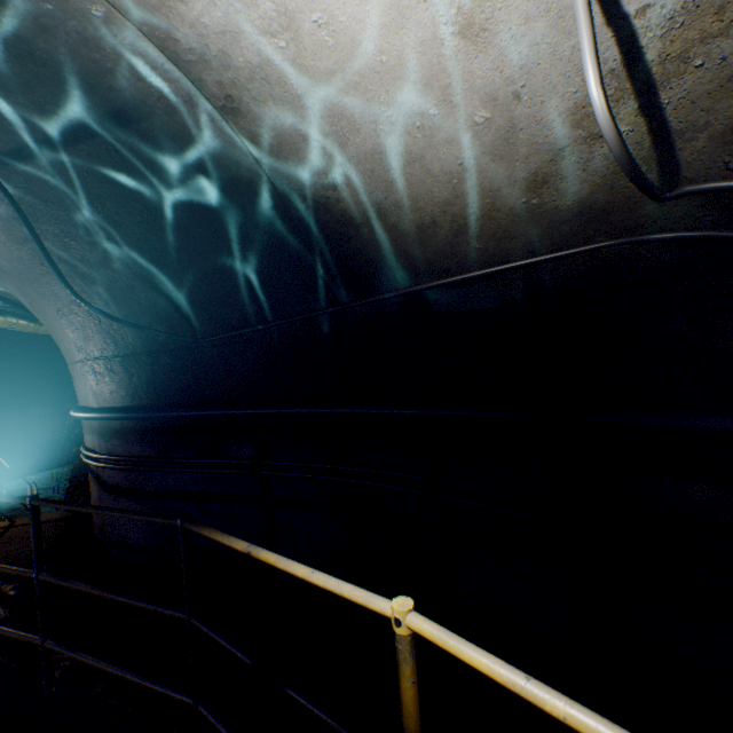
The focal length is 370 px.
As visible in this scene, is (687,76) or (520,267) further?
(520,267)

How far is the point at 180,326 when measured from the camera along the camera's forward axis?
348 cm

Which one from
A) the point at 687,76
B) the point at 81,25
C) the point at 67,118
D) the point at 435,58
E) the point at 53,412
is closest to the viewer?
the point at 687,76

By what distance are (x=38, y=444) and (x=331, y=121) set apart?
15.4m

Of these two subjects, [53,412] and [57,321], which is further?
[53,412]

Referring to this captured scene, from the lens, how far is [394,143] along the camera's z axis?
1.95 meters

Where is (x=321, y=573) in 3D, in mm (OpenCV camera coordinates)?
(-162, 741, 1314)

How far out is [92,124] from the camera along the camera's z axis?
7.72 ft

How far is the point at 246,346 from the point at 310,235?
47.9 inches

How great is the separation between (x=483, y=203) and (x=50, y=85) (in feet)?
8.54

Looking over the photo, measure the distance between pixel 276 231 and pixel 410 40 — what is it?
145 centimetres

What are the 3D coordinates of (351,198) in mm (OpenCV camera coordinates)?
(-96, -1046, 2285)

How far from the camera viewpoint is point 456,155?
1.86m

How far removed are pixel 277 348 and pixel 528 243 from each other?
2.10m

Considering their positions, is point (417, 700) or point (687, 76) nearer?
point (417, 700)

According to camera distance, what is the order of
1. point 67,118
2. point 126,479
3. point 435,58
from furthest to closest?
point 126,479 > point 67,118 > point 435,58

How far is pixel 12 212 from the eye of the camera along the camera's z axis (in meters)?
3.06

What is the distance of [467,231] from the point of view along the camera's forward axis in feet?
6.72

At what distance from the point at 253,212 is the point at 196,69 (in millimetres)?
833

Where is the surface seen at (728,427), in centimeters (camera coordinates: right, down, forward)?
(144, 24, 146)

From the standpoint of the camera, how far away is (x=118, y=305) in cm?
354

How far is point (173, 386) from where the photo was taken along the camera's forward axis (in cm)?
367

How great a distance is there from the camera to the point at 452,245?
6.99 ft
